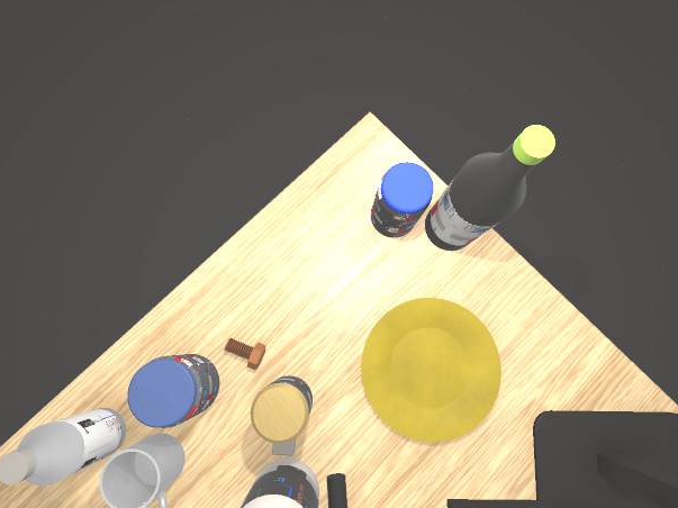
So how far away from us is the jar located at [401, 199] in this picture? about 55.7 cm
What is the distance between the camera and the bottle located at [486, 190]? about 47.8 cm
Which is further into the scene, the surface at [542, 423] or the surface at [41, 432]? the surface at [542, 423]
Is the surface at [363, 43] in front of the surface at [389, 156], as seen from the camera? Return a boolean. false
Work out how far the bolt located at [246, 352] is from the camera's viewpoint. about 63.4 cm
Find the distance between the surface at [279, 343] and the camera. about 66.0 cm
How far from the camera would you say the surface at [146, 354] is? about 65.4 cm
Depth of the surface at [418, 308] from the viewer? about 65.9 cm
